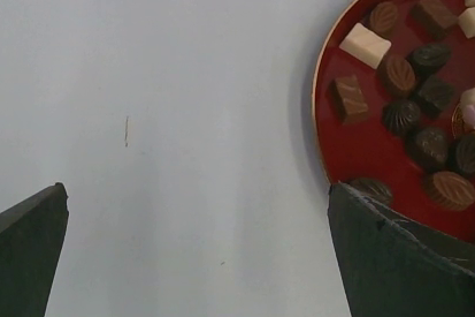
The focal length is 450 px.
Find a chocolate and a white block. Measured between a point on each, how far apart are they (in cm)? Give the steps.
Chocolate: pixel (400, 115), depth ≈ 33.9 cm
White block: pixel (365, 45), depth ≈ 36.2 cm
Difference across the image ≈ 6.1 cm
Depth difference = 36.2 − 33.9 = 2.3 cm
Distance = √(difference across the image² + depth difference²) = √(6.1² + 2.3²) = 6.5 cm
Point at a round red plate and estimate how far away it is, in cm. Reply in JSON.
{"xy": [354, 150], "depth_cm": 34.2}
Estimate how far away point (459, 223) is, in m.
0.323
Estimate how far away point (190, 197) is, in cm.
33.5
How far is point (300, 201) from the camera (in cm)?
33.4
